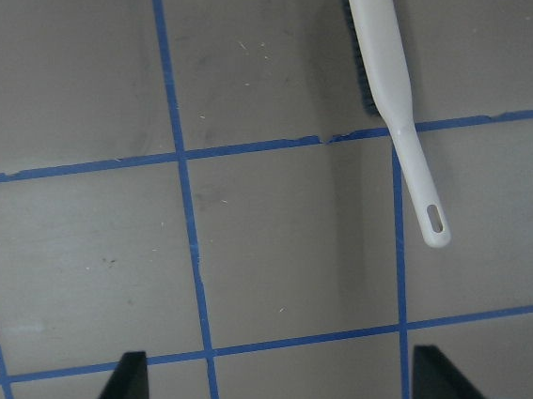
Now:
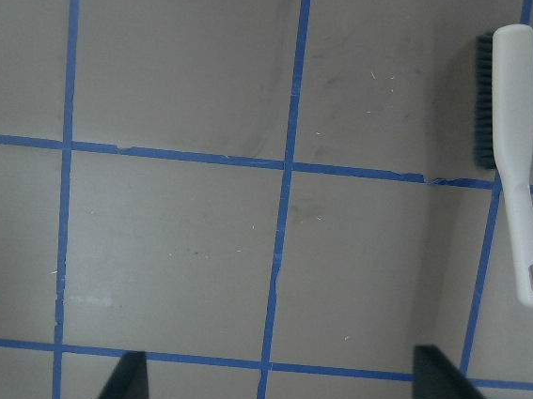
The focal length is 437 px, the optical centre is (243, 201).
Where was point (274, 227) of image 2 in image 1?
[183, 219]
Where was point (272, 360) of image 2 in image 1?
[214, 346]
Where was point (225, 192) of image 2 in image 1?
[125, 196]
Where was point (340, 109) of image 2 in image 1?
[218, 87]
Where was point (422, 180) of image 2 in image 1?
[318, 141]
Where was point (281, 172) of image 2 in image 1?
[176, 163]
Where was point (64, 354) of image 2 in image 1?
[12, 385]
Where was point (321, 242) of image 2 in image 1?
[233, 223]
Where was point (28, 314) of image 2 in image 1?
out of view
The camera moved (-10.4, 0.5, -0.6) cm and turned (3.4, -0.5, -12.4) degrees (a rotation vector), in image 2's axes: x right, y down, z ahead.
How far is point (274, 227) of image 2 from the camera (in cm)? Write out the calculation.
In image 1: (183, 219)
Lens distortion: small
Without the rotation = (183, 219) rotated by (-3.4, 0.5, 12.4) degrees = (181, 232)
Disparity in x = 181 - 274 = -93 px
Pixels from centre = 181 - 243 = -62 px
Depth = (focal length × move right - pixels from centre × move ahead) / disparity = (437 × (-10.4) - (-62) × (-0.6)) / (-93) = (-4544.8 - 37.2) / (-93) = -4582 / (-93) = 49.3 cm
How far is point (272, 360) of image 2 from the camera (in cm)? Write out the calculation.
In image 1: (214, 346)
Lens distortion: small
Without the rotation = (214, 346) rotated by (-3.4, 0.5, 12.4) degrees = (183, 366)
Disparity in x = 183 - 272 = -89 px
Pixels from centre = 183 - 243 = -60 px
Depth = (focal length × move right - pixels from centre × move ahead) / disparity = (437 × (-10.4) - (-60) × (-0.6)) / (-89) = (-4544.8 - 36) / (-89) = -4580.8 / (-89) = 51.5 cm
